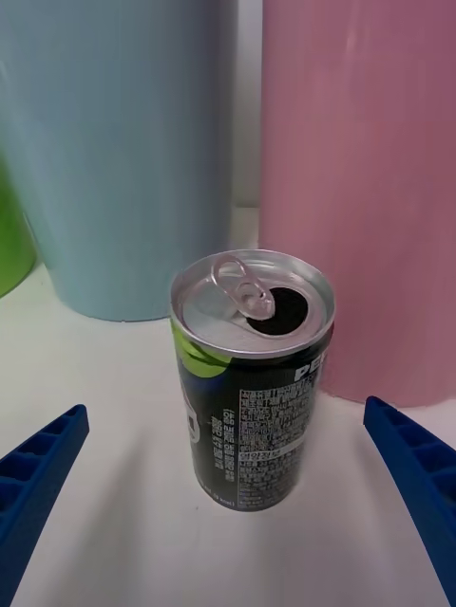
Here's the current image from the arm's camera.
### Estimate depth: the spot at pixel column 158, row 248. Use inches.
About 9.2 inches.

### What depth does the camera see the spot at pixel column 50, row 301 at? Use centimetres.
The camera is 28.6 centimetres from the spot at pixel column 50, row 301.

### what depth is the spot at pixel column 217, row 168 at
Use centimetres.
Around 23.0 centimetres.

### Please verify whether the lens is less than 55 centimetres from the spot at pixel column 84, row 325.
Yes.

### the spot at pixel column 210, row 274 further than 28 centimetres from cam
No.

